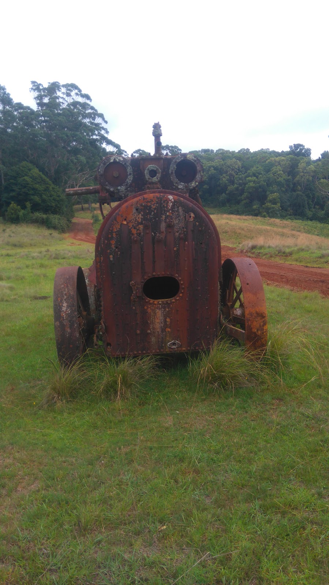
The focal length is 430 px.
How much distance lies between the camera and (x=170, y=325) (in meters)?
4.68

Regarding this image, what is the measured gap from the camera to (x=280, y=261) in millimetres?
17391

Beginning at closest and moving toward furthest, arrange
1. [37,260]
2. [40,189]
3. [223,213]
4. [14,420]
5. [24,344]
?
[14,420] → [24,344] → [37,260] → [40,189] → [223,213]

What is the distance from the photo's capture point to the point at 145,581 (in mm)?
2191

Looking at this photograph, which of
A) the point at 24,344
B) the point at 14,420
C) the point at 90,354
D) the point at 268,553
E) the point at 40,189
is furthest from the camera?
the point at 40,189

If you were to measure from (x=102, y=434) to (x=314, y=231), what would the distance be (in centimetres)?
3859

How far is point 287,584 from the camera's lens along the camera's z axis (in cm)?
215

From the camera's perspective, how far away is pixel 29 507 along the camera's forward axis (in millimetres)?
2777

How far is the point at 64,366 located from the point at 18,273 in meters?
9.85

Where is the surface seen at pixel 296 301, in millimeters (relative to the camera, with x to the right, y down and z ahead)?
(2729, 193, 8977)

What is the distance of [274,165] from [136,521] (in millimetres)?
56801

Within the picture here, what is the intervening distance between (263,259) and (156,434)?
15552mm

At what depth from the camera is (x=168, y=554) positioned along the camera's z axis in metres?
2.36

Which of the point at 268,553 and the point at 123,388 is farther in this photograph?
the point at 123,388

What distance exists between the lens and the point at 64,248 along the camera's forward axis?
2361 cm

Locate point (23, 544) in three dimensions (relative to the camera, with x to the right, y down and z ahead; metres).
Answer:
(-0.80, 1.42, 2.46)

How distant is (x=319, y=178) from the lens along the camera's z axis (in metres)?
52.9

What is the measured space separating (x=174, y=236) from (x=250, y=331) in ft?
4.23

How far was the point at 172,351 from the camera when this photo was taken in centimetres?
473

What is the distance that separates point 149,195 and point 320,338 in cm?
325

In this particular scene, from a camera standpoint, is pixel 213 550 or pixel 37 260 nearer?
pixel 213 550

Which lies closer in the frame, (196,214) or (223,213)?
(196,214)

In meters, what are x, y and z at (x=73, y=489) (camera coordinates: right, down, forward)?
(-0.62, 1.34, 2.95)
